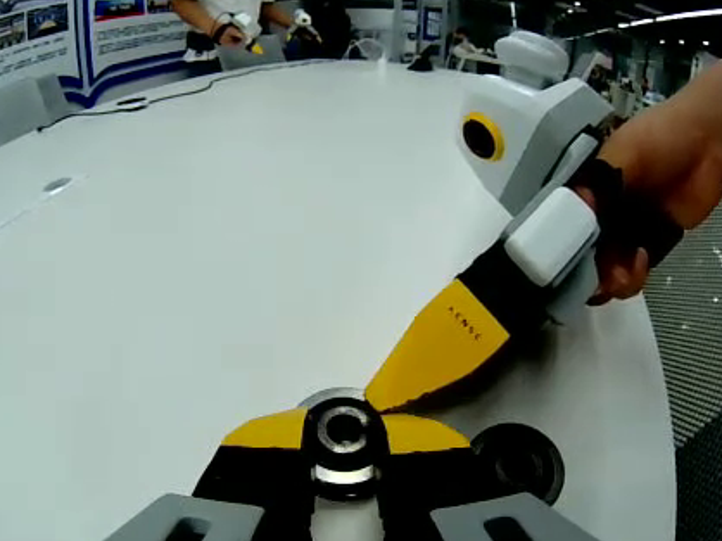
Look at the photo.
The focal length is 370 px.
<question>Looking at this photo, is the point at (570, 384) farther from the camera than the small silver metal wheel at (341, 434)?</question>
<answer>yes</answer>
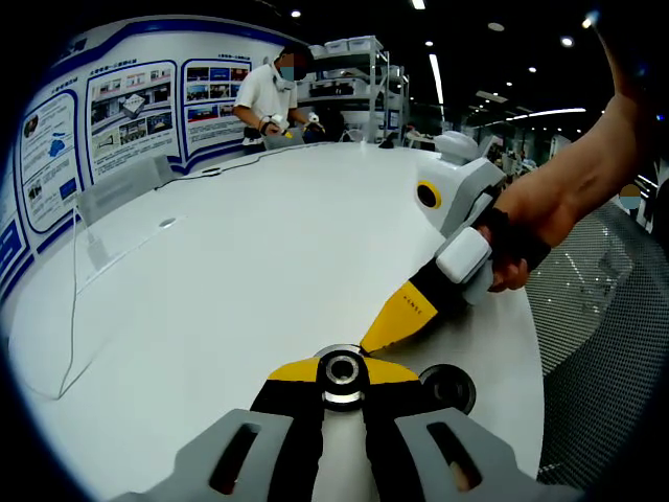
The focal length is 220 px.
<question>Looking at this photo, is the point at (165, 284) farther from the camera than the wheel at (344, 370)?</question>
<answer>yes</answer>
